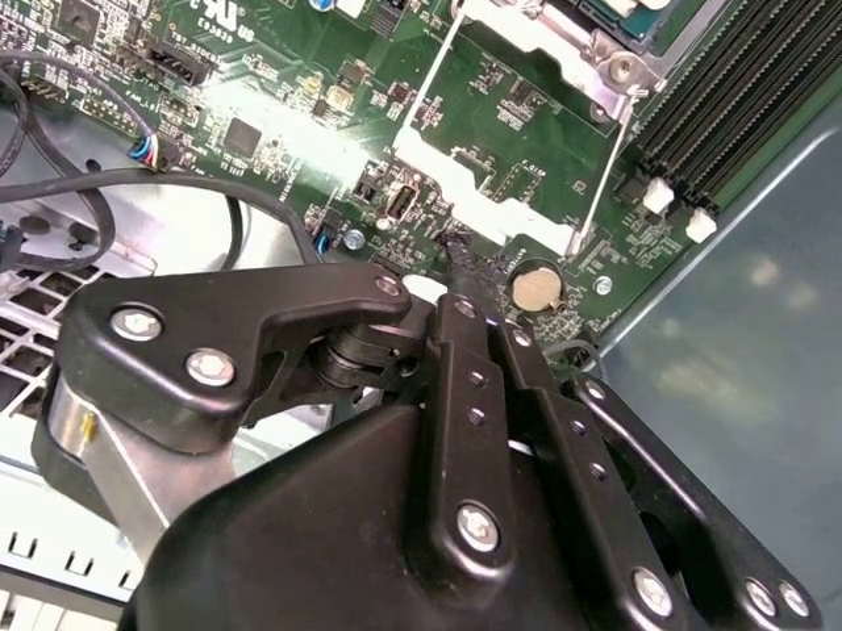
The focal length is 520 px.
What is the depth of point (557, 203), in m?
0.19
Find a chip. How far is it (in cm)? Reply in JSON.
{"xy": [241, 141], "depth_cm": 18.3}
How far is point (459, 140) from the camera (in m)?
0.18
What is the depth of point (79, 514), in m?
0.17
